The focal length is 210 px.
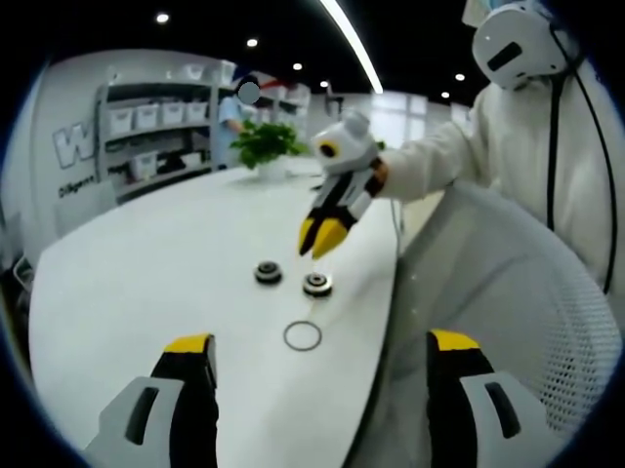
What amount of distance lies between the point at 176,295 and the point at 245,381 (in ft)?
0.588

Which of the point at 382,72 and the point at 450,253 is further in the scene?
the point at 382,72

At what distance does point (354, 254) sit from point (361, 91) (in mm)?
5575

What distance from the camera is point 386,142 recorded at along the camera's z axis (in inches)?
178.31

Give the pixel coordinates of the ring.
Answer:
[301,336]

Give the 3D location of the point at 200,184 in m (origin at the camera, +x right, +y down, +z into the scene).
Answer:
(-0.601, -0.281, 0.924)

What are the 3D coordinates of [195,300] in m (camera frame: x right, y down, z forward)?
(-0.176, 0.089, 0.254)

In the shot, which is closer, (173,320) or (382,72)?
(173,320)

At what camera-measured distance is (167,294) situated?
0.831 ft

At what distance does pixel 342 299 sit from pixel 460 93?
5.784 metres

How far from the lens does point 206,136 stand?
100.28 inches

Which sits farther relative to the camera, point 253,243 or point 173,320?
point 253,243

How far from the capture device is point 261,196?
718 mm

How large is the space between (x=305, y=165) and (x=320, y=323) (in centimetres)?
140.7

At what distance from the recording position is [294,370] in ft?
0.601

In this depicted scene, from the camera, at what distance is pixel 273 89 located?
3006mm

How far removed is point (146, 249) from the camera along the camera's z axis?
0.362m

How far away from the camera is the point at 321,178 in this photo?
1037mm
